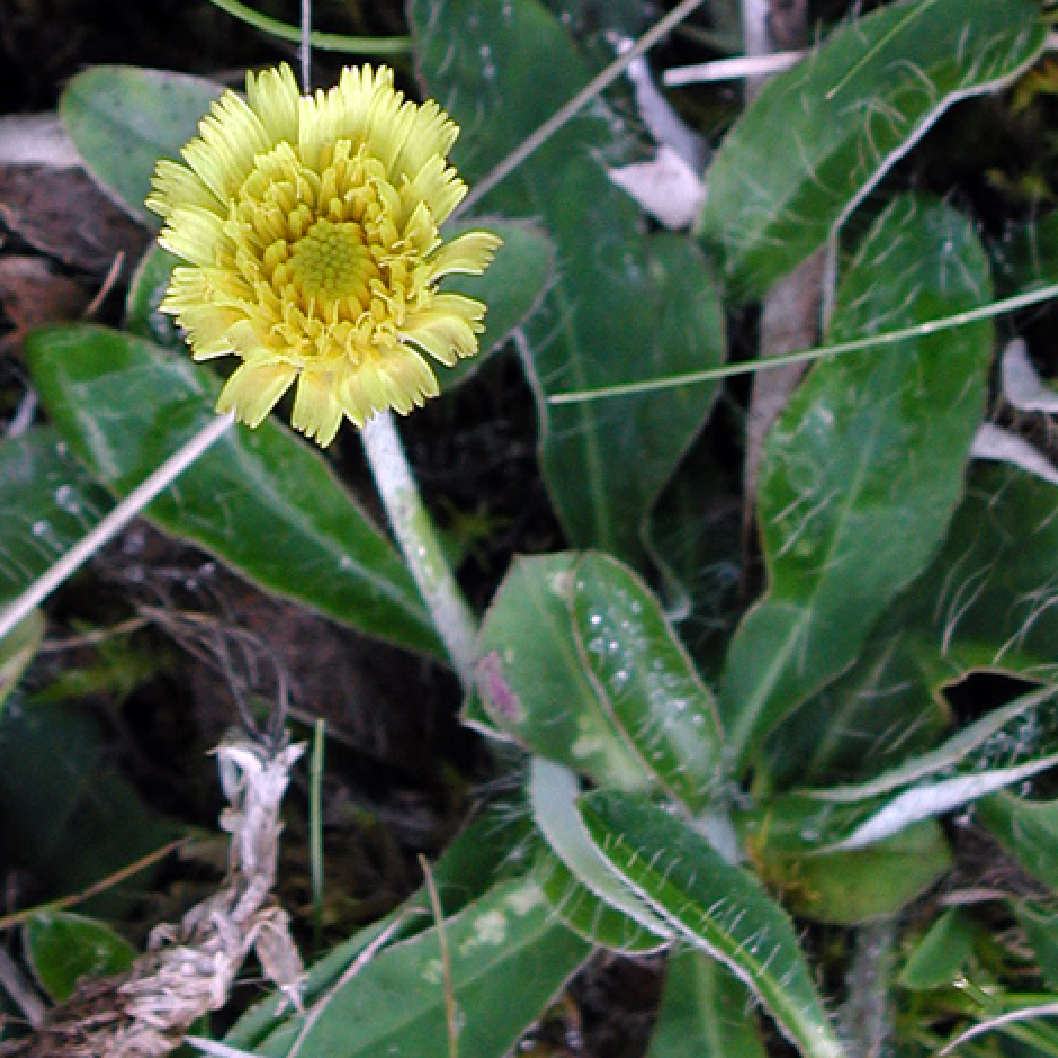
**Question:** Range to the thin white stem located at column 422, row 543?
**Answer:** 13.4 cm

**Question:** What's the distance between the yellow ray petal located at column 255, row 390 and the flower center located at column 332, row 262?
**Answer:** 0.9 cm

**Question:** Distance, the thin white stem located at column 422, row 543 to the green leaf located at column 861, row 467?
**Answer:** 3.5 cm

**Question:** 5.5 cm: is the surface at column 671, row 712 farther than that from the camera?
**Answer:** Yes

